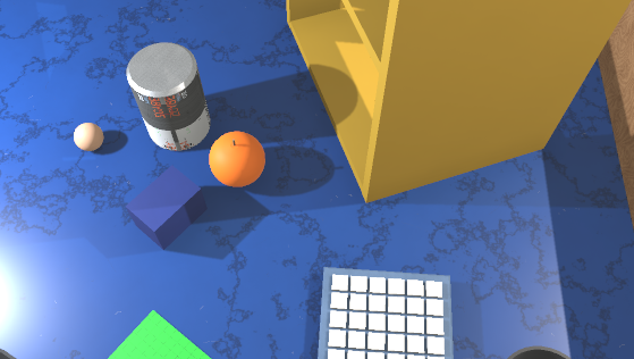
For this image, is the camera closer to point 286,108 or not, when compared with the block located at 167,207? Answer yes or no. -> no
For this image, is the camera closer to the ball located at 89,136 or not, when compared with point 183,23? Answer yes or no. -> yes
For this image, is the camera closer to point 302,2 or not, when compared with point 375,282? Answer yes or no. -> no
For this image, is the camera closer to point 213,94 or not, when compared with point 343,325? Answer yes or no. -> no
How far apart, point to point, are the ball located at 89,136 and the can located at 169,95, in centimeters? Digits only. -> 13.1
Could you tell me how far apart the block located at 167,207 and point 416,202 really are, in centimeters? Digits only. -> 27.3
